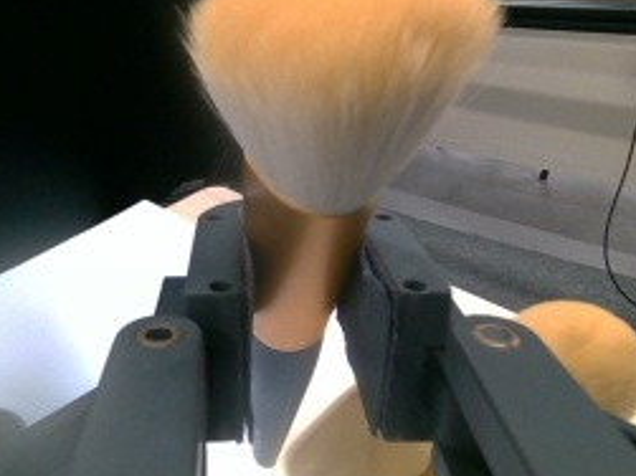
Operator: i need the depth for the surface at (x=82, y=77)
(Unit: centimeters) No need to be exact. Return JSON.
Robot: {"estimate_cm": 130}
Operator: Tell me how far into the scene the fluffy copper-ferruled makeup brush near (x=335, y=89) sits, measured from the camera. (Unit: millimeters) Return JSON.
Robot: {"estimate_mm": 63}
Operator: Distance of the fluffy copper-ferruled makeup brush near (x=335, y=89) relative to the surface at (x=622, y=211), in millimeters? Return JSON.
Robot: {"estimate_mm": 1613}
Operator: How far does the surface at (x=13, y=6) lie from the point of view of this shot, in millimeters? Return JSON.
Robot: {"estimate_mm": 1117}
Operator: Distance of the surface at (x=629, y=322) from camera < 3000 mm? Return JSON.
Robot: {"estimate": true}
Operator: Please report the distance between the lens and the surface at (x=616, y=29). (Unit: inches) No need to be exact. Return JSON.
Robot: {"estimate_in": 34}
